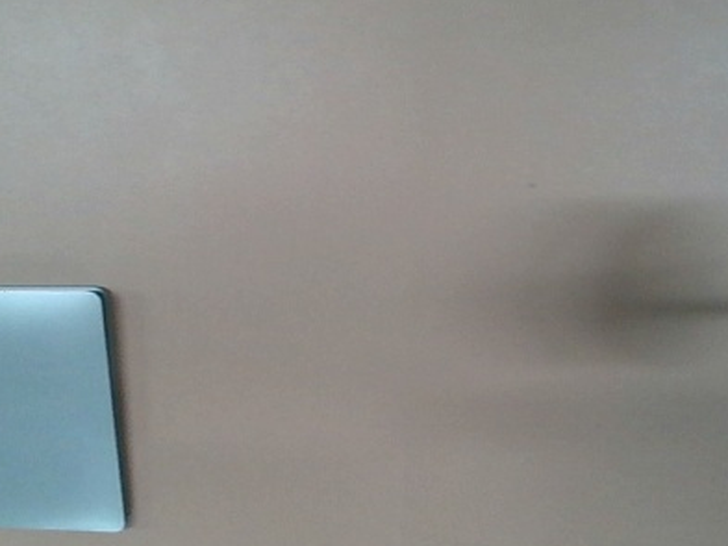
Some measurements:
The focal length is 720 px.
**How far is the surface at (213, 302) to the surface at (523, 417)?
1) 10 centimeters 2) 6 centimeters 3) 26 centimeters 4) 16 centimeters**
3

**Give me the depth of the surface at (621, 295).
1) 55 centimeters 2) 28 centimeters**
1

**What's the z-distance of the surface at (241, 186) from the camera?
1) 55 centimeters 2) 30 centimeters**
1

